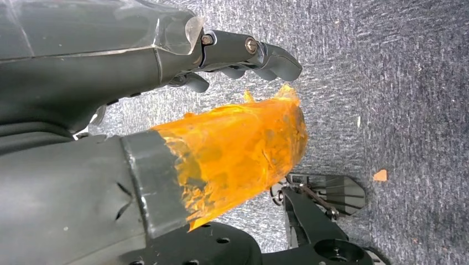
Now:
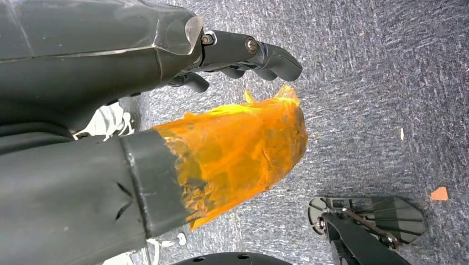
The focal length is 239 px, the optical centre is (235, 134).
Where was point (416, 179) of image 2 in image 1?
[365, 162]
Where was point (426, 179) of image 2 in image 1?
[372, 162]
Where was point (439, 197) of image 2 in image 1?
[380, 178]
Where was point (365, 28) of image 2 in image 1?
[340, 16]
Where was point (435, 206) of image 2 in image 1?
[376, 185]
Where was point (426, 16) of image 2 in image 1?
[394, 13]
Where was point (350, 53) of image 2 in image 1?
[324, 40]
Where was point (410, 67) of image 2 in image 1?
[374, 60]
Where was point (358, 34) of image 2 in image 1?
[333, 22]
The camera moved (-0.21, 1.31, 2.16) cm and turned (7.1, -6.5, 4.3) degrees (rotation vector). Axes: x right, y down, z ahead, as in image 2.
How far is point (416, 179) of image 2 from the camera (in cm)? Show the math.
In image 1: (365, 162)
Lens distortion: small
Without the rotation = (365, 162) rotated by (-7.1, 6.5, -4.3) degrees = (409, 184)
Shift in x = 409 - 416 = -7 px, too small to triangulate
Estimated depth: about 49.2 cm
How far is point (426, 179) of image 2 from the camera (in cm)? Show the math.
In image 1: (372, 162)
Lens distortion: small
Without the rotation = (372, 162) rotated by (-7.1, 6.5, -4.3) degrees = (417, 183)
Shift in x = 417 - 426 = -9 px, too small to triangulate
Estimated depth: about 48.2 cm
